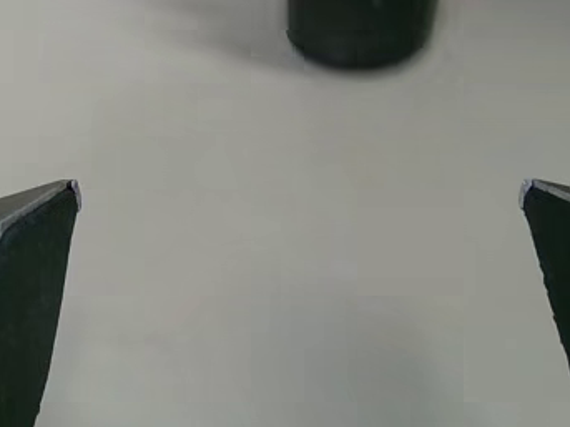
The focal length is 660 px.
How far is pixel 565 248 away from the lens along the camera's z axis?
0.299 feet

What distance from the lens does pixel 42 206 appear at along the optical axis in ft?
0.268

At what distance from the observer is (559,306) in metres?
0.094

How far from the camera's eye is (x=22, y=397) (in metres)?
0.076

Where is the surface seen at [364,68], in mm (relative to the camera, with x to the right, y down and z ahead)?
(24, -44, 196)

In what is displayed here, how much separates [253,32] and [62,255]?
13.6 cm

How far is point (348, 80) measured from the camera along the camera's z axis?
0.642ft

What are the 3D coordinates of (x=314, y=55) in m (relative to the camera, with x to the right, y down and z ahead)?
(0.009, -0.048, 0.197)

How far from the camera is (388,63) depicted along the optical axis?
195 mm

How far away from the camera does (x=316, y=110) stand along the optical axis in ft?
0.621

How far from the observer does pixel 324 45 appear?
191 millimetres

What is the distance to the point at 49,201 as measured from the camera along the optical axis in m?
0.084

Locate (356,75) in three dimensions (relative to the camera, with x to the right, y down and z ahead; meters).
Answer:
(0.021, -0.042, 0.197)

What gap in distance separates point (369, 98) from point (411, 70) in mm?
17

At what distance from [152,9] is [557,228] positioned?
16.3 cm
